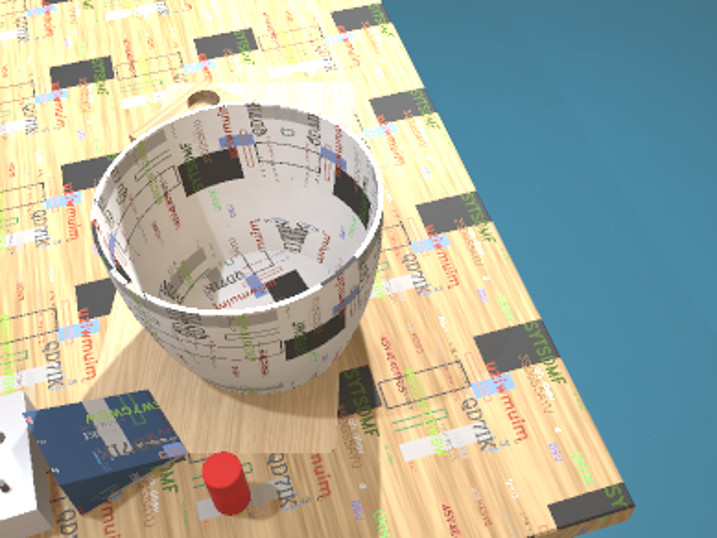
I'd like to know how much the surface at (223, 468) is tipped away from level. 0 degrees
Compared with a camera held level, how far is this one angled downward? 51 degrees
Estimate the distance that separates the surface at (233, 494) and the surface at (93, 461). 110 mm
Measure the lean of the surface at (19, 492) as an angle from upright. 89 degrees
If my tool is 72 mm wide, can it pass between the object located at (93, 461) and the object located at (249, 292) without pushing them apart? no
